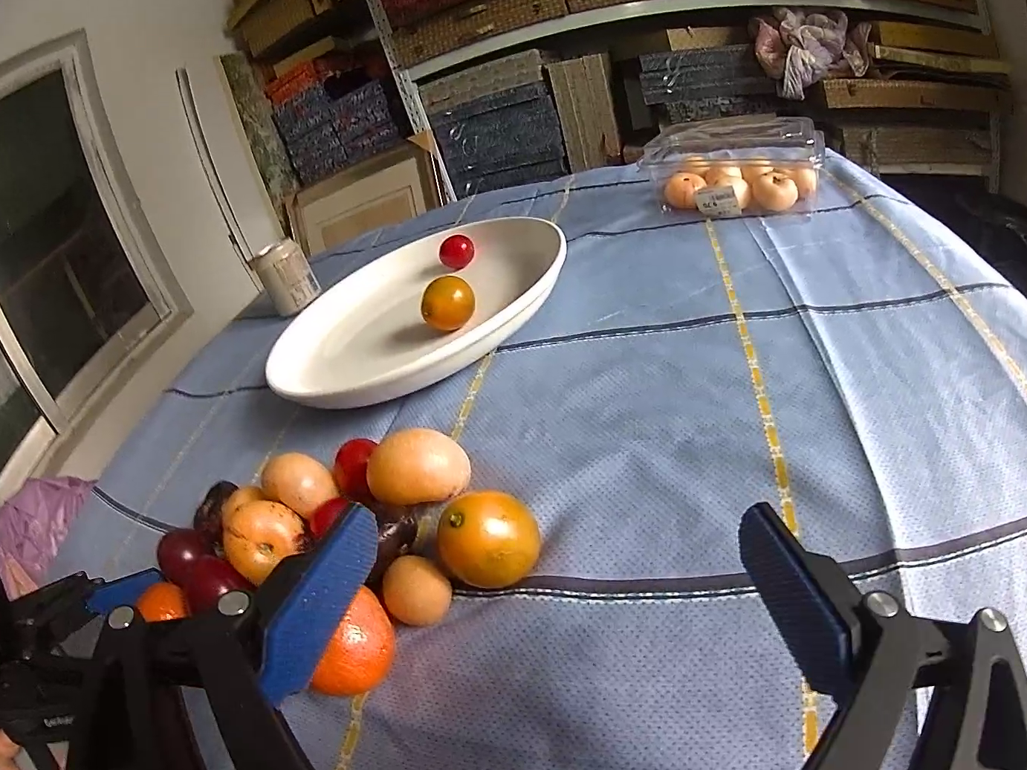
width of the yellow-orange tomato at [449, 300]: 37 mm
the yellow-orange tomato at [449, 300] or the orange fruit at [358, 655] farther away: The yellow-orange tomato
